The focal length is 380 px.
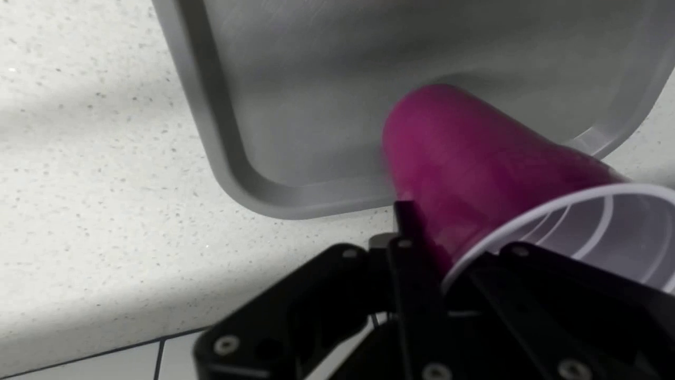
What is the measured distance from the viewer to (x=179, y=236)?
0.292 m

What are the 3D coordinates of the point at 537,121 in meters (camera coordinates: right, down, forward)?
(0.143, -0.047, 0.280)

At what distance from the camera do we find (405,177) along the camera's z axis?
0.171 meters

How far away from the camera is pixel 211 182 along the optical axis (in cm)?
26.6

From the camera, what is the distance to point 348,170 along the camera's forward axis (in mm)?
278

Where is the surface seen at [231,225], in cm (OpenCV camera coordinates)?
(-8.4, 3.1, 29.5)

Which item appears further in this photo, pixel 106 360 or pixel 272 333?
pixel 106 360

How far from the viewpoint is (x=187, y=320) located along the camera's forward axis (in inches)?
14.17

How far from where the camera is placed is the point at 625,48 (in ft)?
0.828

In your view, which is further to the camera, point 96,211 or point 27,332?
point 27,332

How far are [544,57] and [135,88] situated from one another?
0.249m

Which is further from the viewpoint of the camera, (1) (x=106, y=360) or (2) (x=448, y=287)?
(1) (x=106, y=360)

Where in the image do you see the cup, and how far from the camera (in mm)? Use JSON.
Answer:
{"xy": [474, 153], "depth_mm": 141}

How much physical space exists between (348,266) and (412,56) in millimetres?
160

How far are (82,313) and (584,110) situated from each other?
43.3 centimetres

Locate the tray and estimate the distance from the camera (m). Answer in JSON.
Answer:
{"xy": [295, 198], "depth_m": 0.275}

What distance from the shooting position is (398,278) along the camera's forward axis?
0.330 ft

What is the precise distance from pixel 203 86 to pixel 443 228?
0.488ft

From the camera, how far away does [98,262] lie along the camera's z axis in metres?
0.295
